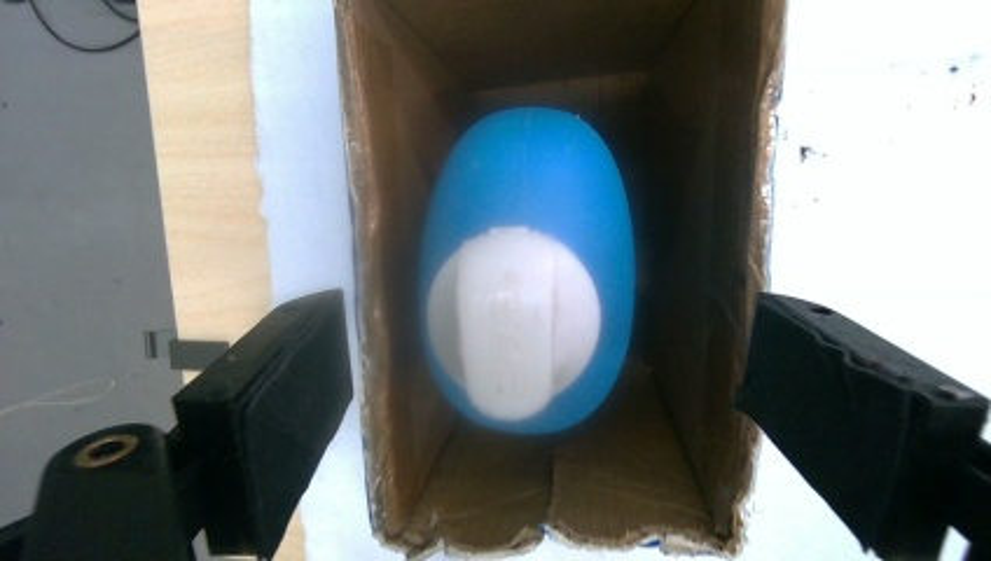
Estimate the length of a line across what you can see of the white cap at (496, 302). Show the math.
True size ≈ 4.2 cm
Endpoints: (451, 257), (573, 379)
Size in pixels = √((573 - 451)² + (379 - 257)²) = 173 px
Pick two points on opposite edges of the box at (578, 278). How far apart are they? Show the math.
True size ≈ 9.8 cm
Endpoints: (358, 278), (763, 278)
Size in pixels = 763 - 358 = 405 px
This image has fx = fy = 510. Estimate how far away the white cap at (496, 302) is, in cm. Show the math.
Depth = focal length · true size / size in pixels = 510 · 4.2 / 173 = 12.4 cm
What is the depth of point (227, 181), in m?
0.324
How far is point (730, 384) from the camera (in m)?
0.124
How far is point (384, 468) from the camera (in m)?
0.136
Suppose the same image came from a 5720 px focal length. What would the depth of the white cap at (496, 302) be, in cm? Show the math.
Depth = focal length · true size / size in pixels = 5720 · 4.2 / 173 = 138.9 cm
